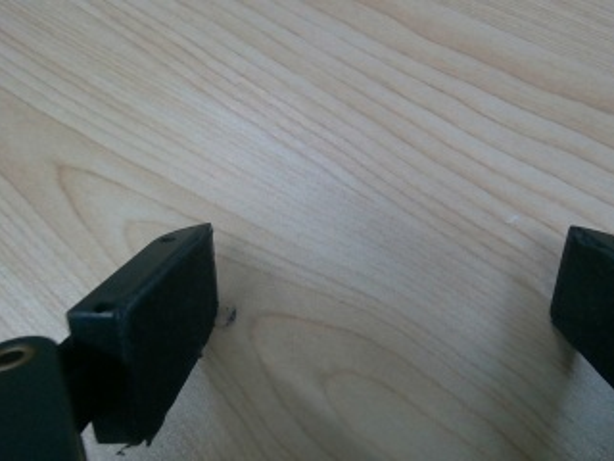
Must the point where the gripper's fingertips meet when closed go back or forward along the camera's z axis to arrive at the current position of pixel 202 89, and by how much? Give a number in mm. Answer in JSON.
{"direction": "forward", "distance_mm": 27}

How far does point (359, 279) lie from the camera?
10.3 centimetres

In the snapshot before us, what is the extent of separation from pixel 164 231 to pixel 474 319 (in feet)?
0.27

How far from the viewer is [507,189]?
0.366 feet

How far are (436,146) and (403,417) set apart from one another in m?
0.07

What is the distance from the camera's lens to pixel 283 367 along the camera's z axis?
0.10 meters

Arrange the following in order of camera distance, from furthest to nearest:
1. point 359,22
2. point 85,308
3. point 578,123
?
point 359,22, point 578,123, point 85,308

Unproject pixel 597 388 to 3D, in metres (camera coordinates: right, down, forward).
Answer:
(0.064, 0.035, 0.086)

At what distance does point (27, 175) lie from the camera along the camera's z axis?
0.417 ft

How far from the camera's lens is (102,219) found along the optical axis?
0.386ft

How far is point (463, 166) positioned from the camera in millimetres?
116

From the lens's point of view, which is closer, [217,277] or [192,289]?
[192,289]

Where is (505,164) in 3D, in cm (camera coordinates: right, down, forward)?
(5.7, -1.9, 11.6)

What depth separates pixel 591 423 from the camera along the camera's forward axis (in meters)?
0.08

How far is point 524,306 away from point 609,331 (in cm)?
2.7

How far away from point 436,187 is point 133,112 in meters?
0.10

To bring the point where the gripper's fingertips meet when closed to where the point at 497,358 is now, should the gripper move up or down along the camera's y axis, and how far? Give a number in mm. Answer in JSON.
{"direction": "down", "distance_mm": 23}

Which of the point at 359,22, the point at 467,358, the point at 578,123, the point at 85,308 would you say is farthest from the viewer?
the point at 359,22

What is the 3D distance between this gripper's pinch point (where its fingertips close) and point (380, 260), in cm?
0.6

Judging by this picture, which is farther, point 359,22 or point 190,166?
point 359,22

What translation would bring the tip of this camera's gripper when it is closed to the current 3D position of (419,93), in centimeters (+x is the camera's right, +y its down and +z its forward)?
(1.7, -5.0, 1.9)

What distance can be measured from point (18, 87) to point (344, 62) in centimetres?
10.8

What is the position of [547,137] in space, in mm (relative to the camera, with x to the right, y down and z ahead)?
(72, -28, 119)

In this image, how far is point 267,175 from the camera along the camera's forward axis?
12.0 centimetres

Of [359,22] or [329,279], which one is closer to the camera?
[329,279]

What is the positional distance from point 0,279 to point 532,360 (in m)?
0.13

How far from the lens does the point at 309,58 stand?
14.2 centimetres
